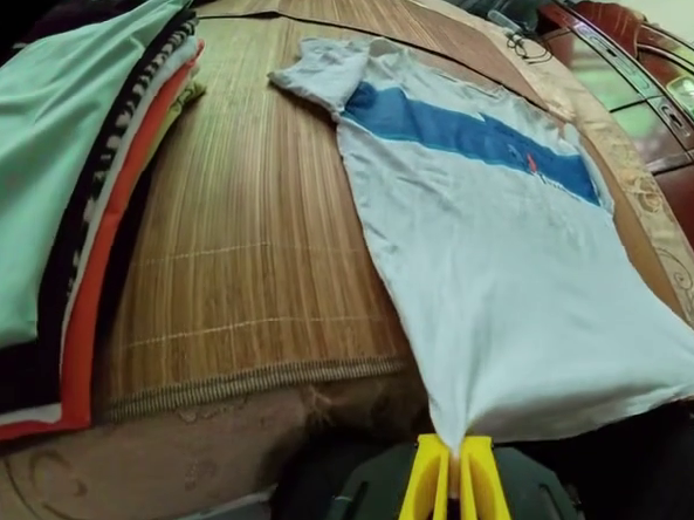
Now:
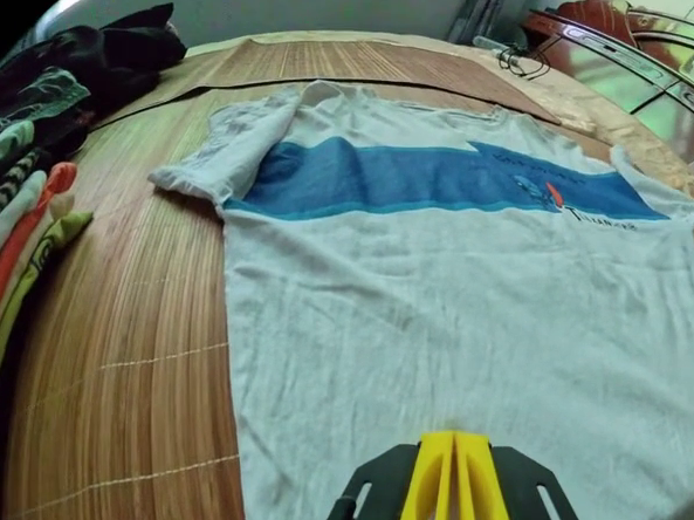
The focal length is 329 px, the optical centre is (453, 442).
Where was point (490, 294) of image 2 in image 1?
[488, 210]
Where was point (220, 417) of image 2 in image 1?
[348, 224]
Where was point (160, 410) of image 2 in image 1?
[308, 211]
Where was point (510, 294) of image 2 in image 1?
[499, 213]
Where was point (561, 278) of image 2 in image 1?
[528, 213]
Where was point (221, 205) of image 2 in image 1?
[338, 113]
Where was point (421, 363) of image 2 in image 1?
[454, 231]
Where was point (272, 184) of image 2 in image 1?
[358, 108]
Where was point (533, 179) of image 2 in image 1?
[518, 149]
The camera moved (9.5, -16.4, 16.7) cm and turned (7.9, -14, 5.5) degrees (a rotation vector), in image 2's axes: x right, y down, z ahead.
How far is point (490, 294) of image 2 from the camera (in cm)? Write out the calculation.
Match in image 1: (488, 210)
Lens distortion: too large to triangulate
Depth ≈ 27.8 cm
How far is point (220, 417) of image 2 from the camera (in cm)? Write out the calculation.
Match in image 1: (348, 224)
Lens distortion: too large to triangulate
Depth ≈ 18.0 cm
